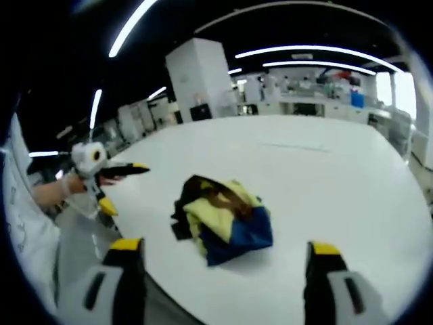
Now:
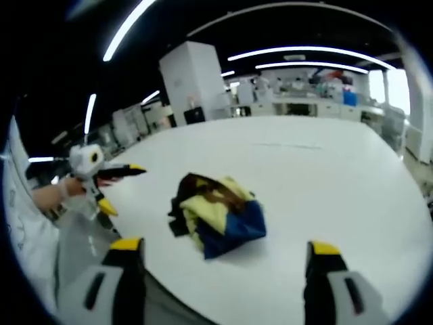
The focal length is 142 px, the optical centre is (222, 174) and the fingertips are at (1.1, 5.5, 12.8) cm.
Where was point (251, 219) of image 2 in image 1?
[258, 227]
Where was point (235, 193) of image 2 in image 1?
[242, 198]
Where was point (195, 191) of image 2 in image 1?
[200, 194]
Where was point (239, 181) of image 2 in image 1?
[244, 184]
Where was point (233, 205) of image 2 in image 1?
[238, 211]
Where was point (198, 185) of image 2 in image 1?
[203, 188]
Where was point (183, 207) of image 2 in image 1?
[186, 211]
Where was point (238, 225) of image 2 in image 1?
[243, 232]
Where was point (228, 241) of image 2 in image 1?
[232, 249]
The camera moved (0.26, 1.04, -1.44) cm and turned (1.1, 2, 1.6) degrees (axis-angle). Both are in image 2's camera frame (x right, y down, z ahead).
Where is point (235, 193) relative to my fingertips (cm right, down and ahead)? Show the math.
Match in image 1: (242, 198)
Lens distortion: small
Without the rotation = (242, 198) rotated by (-1.1, -2, -1.6) degrees = (238, 200)
Disparity in y = 200 - 193 = 7 px, too small to triangulate
Depth by eye ≈ 25.3 cm
Right of the camera = (x - centre x) × depth / focal length = (235 - 222) × 25.3 / 142 = 2.3 cm
Down from the camera = (y - centre y) × depth / focal length = (193 - 174) × 25.3 / 142 = 3.4 cm
From the fingertips = (right, down, depth) - fingertips = (2.3, 3.4, 25.3) - (1.1, 5.5, 12.8) = (1.2, -2.1, 12.5) cm
Would the fingertips close on that exact spot? no
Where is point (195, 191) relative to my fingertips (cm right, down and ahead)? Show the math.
Match in image 1: (200, 194)
Lens distortion: small
Without the rotation = (200, 194) rotated by (-1.1, -2, -1.6) degrees = (195, 198)
Disparity in y = 198 - 191 = 7 px, too small to triangulate
Depth by eye ≈ 29.0 cm
Right of the camera ≈ -5.5 cm
Down from the camera ≈ 3.7 cm
From the fingertips = (right, down, depth) - fingertips = (-5.5, 3.7, 29.0) - (1.1, 5.5, 12.8) = (-6.6, -1.8, 16.2) cm
Would the fingertips close on that exact spot? no
